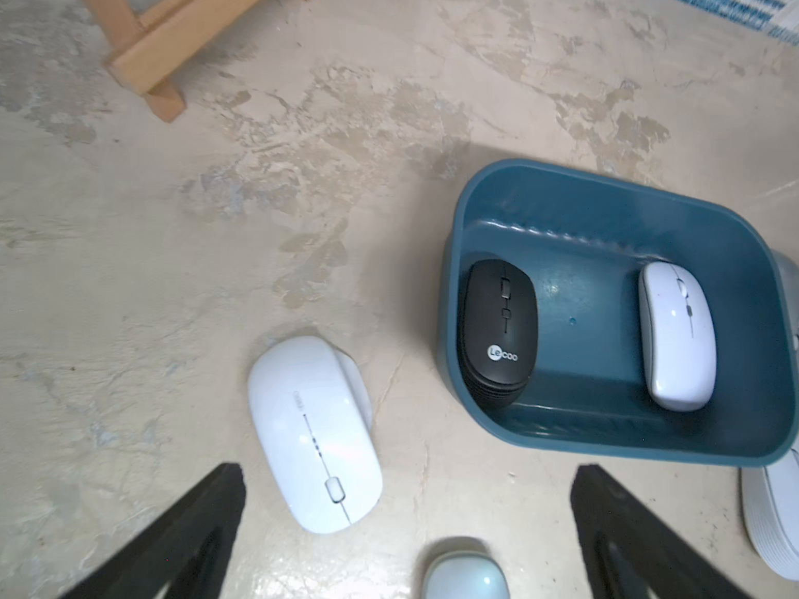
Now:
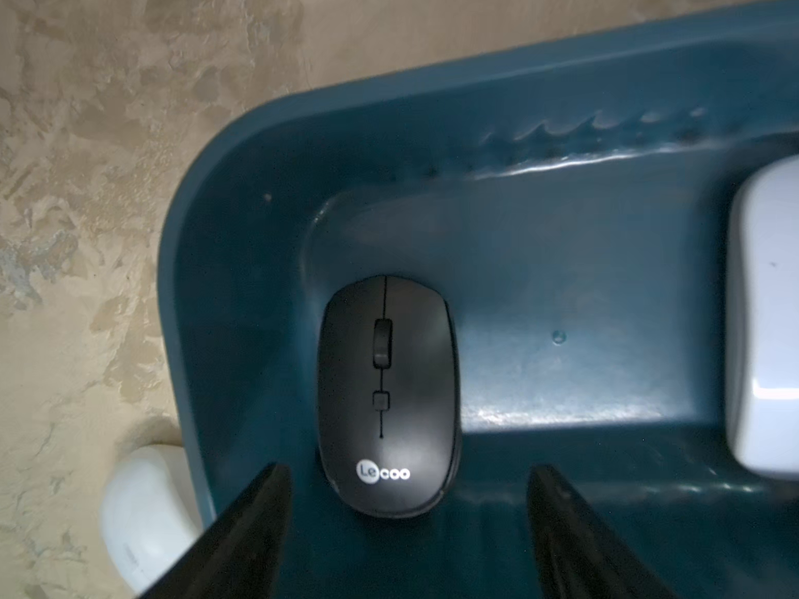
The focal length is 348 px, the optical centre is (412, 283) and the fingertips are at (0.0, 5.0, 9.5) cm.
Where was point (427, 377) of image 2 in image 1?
[525, 312]
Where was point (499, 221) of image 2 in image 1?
[551, 255]
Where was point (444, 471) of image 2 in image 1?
[529, 368]
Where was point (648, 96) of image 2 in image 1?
[620, 214]
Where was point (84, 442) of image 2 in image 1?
[226, 332]
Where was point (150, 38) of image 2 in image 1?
[389, 119]
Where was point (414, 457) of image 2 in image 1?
[519, 350]
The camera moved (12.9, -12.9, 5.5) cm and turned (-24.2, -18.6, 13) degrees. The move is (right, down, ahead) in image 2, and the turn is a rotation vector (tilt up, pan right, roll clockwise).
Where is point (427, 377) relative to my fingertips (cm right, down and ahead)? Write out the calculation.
In image 1: (525, 312)
Lens distortion: small
Without the rotation = (525, 312) rotated by (24.2, 18.6, -13) degrees = (673, 100)
Shift in y = 100 - 377 = -277 px
Pixels from centre = 100 - 283 = -183 px
Depth = (focal length * move down - pixels from centre * move ahead) / shift = (348 * (-12.9) - (-183) * 5.5) / (-277) = (-4489.2 - (-1006.5)) / (-277) = -3482.7 / (-277) = 12.6 cm
Right of the camera: about 0.6 cm
Down from the camera: about 3.2 cm
From the fingertips = (right, down, depth) - fingertips = (0.6, 3.2, 12.6) - (0.0, 5.0, 9.5) = (0.6, -1.8, 3.1) cm
Would closing now pinch that exact spot? no
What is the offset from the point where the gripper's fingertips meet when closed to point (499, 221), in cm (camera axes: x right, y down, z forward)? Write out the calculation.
In image 1: (551, 255)
Lens distortion: small
Without the rotation = (551, 255) rotated by (24.2, 18.6, -13) degrees = (717, -2)
Shift in y = -2 - 221 = -223 px
Pixels from centre = -2 - 283 = -285 px
Depth = (focal length * move down - pixels from centre * move ahead) / shift = (348 * (-12.9) - (-285) * 5.5) / (-223) = (-4489.2 - (-1567.5)) / (-223) = -2921.7 / (-223) = 13.1 cm
Right of the camera = (x - centre x) * depth / focal length = (499 - 412) * 13.1 / 348 = 3.3 cm
Down from the camera = (y - centre y) * depth / focal length = (221 - 283) * 13.1 / 348 = -2.3 cm
From the fingertips = (right, down, depth) - fingertips = (3.3, -2.3, 13.1) - (0.0, 5.0, 9.5) = (3.3, -7.3, 3.6) cm
Would closing now pinch that exact spot? no
